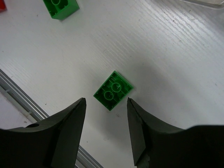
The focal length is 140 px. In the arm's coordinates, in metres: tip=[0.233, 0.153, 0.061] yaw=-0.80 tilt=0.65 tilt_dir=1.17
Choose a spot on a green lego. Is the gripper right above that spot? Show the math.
Green lego: pixel (113, 90)
Spot straight below the gripper: (113, 92)
Gap right in the picture ≈ -0.001 m
Gap up in the picture ≈ 0.004 m
Picture right, in the arm's axes = (cos(yaw), sin(yaw)) = (cos(-0.80), sin(-0.80)) = (0.697, -0.717)
Picture up, in the arm's axes = (-sin(yaw), cos(yaw)) = (0.717, 0.697)
Move = gap right × picture right + gap up × picture up = -0.001 × (0.697, -0.717) + 0.004 × (0.717, 0.697) = (0.002, 0.004) m
Goal = tip + move = (0.233, 0.153) + (0.002, 0.004) = (0.235, 0.157) m
Length of the move = √(0.002² + 0.004²) = 0.004 m
Lined up (within 0.02 m)? 0.004 < 0.02, so yes
